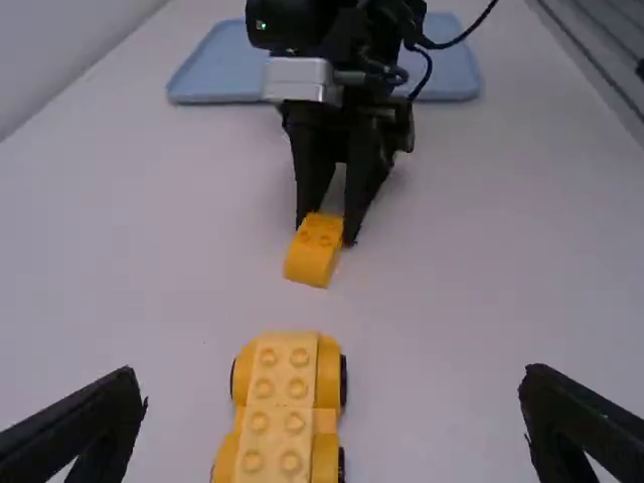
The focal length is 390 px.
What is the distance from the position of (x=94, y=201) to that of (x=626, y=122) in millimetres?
523

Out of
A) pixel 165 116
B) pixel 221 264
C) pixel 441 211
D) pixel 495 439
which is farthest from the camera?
pixel 165 116

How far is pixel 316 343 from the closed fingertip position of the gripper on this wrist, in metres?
0.114

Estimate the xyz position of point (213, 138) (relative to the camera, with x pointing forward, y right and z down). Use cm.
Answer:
(41.9, -12.5, -11.4)

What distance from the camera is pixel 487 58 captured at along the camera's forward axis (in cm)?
51.7

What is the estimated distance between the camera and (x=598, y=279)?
267 mm

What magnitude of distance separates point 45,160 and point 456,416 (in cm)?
45.7

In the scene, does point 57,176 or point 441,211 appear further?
point 57,176

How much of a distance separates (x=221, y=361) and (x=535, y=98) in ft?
1.414

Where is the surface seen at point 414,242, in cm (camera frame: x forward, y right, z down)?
(29.9, 6.3, -0.3)

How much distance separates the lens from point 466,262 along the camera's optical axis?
283 mm

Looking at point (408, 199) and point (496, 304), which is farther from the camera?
point (408, 199)

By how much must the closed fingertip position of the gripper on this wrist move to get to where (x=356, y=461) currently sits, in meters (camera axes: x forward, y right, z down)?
(0.103, 0.013, 0.075)

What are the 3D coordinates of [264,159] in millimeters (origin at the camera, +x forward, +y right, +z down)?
(386, -65, -84)

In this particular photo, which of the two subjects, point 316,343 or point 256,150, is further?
point 256,150

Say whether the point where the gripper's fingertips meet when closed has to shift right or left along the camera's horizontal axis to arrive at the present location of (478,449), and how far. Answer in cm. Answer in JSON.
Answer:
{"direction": "right", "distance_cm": 7.5}

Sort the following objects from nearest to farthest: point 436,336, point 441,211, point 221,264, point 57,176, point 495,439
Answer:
point 495,439
point 436,336
point 221,264
point 441,211
point 57,176

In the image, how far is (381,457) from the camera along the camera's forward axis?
19.9 centimetres

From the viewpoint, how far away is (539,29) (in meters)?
0.579

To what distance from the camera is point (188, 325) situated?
259mm

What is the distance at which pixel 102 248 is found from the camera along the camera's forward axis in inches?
12.37

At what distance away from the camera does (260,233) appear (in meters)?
0.315

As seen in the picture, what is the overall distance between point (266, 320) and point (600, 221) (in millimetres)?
265

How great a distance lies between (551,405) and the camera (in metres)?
0.082

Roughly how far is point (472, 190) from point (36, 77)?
0.557 metres

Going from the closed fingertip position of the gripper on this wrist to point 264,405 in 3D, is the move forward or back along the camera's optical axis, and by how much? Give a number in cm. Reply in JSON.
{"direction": "forward", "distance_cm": 8.9}

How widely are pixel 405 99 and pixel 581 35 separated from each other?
41.7 cm
